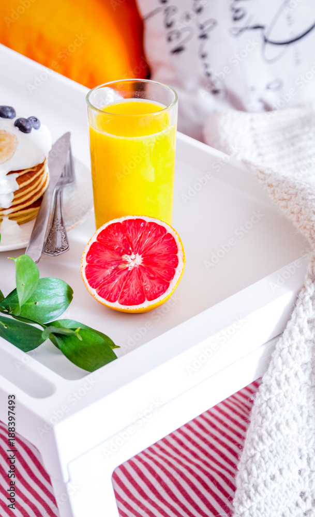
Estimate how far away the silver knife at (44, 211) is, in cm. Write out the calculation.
Opposite edges: (66, 132), (34, 261)
Real span parallel to the image plane ~ 12.8 cm
Span in the image = sqrt((66 - 34)**2 + (261 - 132)**2) = 133 px
Focal length ~ 1080 px
Distance from the camera = focal length * real span / span in the image = 1080 * 12.8 / 133 = 103.9 cm
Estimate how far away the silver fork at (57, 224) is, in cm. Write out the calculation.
Opposite edges: (70, 147), (48, 255)
Real span parallel to the image plane ~ 10.4 cm
Span in the image = sqrt((70 - 48)**2 + (255 - 147)**2) = 110 px
Distance from the camera = focal length * real span / span in the image = 1080 * 10.4 / 110 = 102.1 cm
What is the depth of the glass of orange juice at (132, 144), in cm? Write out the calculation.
Opposite edges: (131, 79), (137, 215)
Real span parallel to the image plane ~ 12.4 cm
Span in the image = sqrt((137 - 131)**2 + (215 - 79)**2) = 136 px
Distance from the camera = focal length * real span / span in the image = 1080 * 12.4 / 136 = 98.5 cm
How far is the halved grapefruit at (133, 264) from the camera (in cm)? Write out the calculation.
Opposite edges: (81, 264), (185, 264)
Real span parallel to the image plane ~ 9.1 cm
Span in the image = 185 - 81 = 104 px
Distance from the camera = focal length * real span / span in the image = 1080 * 9.1 / 104 = 94.5 cm
